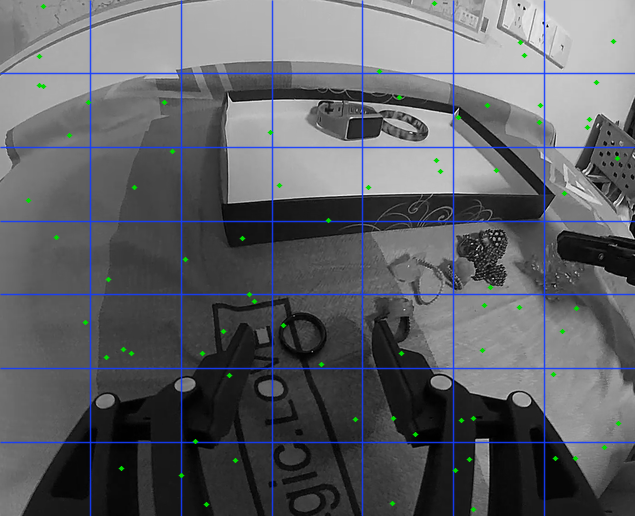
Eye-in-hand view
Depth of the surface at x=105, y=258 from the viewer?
141 millimeters
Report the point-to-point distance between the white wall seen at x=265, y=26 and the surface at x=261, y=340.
350 millimeters
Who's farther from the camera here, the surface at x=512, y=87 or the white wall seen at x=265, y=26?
the surface at x=512, y=87
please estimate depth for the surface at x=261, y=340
127 millimeters
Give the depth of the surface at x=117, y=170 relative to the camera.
199 millimeters
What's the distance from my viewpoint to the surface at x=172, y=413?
64 millimeters
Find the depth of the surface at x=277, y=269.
155 millimeters
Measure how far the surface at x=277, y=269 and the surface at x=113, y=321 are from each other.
96 millimeters
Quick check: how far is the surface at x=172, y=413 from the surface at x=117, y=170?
228 millimeters
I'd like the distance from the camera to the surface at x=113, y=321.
119 millimeters
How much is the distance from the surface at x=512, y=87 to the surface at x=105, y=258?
658 millimeters
